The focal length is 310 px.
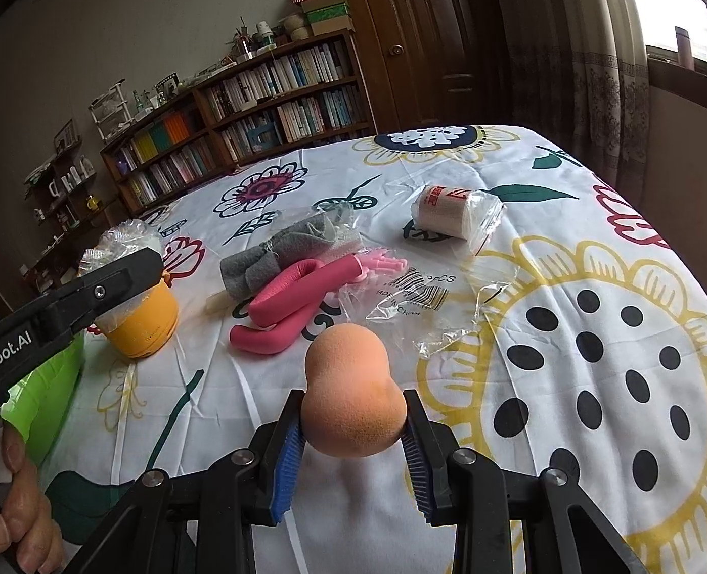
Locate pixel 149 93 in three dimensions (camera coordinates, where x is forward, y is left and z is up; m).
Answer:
(1.322, 1.229, 1.220)

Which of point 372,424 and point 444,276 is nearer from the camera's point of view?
point 372,424

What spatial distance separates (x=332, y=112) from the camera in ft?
4.60

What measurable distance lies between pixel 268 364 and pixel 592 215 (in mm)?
291

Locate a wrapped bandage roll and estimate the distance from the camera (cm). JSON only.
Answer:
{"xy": [448, 210], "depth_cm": 21.0}

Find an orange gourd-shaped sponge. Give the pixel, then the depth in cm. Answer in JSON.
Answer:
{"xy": [351, 400], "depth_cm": 9.4}

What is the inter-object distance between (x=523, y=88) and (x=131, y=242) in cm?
169.7

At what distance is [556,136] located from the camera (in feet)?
3.60

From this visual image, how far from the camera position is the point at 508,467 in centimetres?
10.6

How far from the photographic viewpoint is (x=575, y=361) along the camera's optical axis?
131mm

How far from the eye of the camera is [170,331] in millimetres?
228

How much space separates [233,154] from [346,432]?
69.46 inches

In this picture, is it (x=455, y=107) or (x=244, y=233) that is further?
(x=455, y=107)

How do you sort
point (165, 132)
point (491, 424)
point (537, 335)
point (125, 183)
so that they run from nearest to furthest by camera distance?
point (491, 424)
point (537, 335)
point (165, 132)
point (125, 183)

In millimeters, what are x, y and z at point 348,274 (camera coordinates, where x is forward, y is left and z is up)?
(187, 3, 8)

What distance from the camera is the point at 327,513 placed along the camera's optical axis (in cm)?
11.0

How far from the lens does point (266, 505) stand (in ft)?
0.19

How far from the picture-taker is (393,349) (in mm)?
170

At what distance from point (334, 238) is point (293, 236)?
31 millimetres
